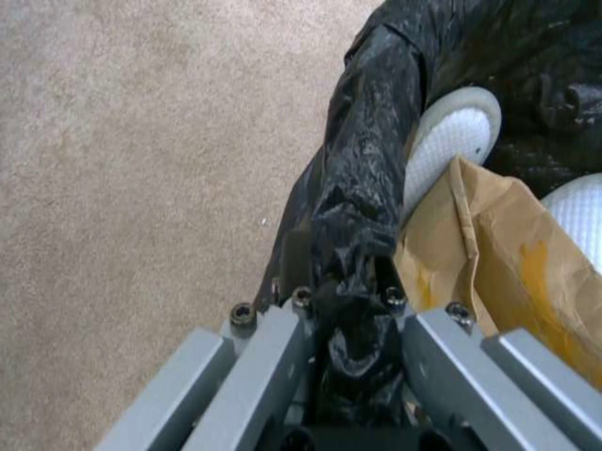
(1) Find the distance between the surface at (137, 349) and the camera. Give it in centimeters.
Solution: 31.9 centimeters
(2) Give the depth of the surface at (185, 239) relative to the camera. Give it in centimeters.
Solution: 37.3 centimeters
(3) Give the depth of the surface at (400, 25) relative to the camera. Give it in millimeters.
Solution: 121 millimeters
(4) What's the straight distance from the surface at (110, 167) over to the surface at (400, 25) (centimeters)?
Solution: 37.8 centimeters
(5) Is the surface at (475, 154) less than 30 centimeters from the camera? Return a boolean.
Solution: True
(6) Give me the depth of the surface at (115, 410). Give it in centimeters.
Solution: 29.7 centimeters
